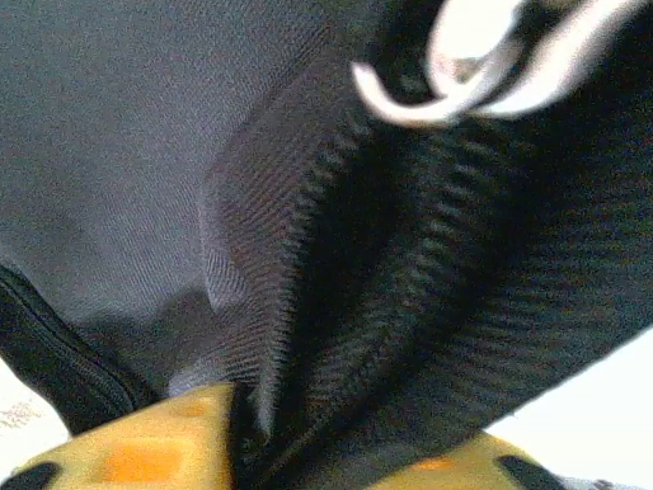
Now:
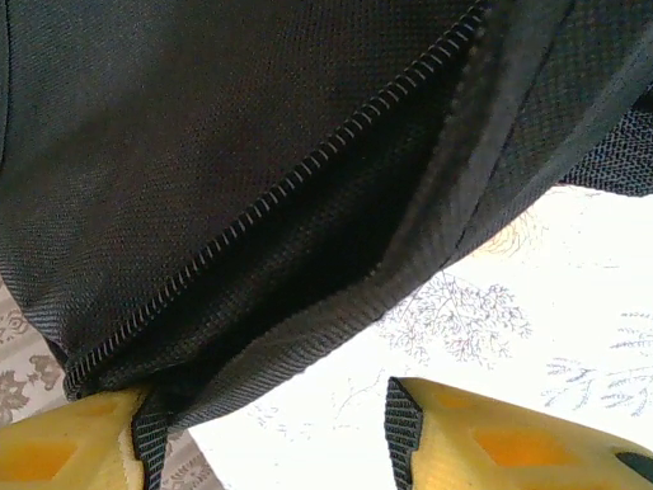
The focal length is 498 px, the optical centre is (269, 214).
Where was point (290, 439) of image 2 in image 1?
hidden
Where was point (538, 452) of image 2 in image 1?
on the gripper
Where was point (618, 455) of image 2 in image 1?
on the gripper
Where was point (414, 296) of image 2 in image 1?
hidden
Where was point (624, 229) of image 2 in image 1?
out of view
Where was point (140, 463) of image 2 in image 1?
on the gripper
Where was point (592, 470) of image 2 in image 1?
on the gripper
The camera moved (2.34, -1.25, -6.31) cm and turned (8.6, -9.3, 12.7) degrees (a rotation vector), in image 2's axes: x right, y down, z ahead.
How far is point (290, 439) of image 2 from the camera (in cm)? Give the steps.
Match in image 1: hidden, so can't triangulate
Estimated depth ≈ 37.3 cm
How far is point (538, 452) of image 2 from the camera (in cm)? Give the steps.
Match in image 1: it moves with the camera, so can't triangulate
Estimated depth ≈ 6.8 cm
